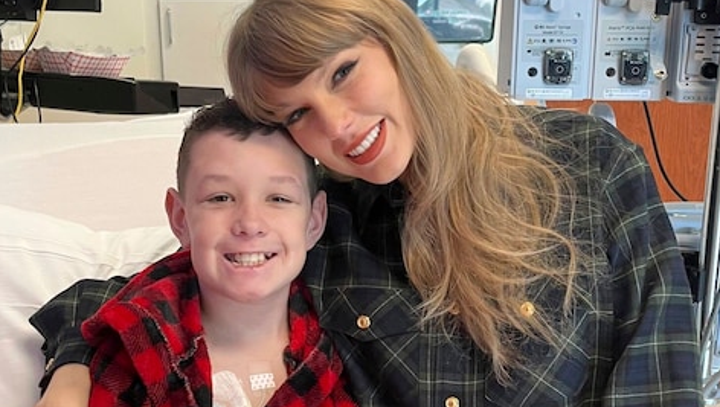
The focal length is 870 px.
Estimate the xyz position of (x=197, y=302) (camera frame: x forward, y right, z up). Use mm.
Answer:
(1113, -208, -127)

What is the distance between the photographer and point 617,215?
1.16m

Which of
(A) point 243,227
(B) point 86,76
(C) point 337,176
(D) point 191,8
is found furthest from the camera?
(D) point 191,8

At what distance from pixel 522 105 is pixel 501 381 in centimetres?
43

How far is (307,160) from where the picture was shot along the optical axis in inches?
44.1

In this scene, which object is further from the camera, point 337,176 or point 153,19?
point 153,19

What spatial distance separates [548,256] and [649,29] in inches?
22.3

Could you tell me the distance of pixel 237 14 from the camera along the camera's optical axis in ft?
3.77

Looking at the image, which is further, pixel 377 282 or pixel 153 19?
pixel 153 19

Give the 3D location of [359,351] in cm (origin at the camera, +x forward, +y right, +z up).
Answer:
(115, 0, -20)

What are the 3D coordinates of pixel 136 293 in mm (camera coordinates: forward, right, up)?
(1112, -286, -115)

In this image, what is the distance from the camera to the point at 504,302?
1112 mm

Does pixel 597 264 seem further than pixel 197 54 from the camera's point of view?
No

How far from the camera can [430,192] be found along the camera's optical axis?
112cm

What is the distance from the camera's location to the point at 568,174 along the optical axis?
119 cm

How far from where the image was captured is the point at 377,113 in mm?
1071

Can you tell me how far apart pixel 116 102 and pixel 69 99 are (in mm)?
153

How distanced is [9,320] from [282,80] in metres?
0.51

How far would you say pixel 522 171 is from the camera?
46.4 inches

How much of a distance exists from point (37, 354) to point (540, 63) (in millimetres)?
962

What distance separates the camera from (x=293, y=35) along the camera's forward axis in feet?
3.38

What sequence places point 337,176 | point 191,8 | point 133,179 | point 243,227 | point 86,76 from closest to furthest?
1. point 243,227
2. point 337,176
3. point 133,179
4. point 86,76
5. point 191,8

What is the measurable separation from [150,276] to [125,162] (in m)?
0.77
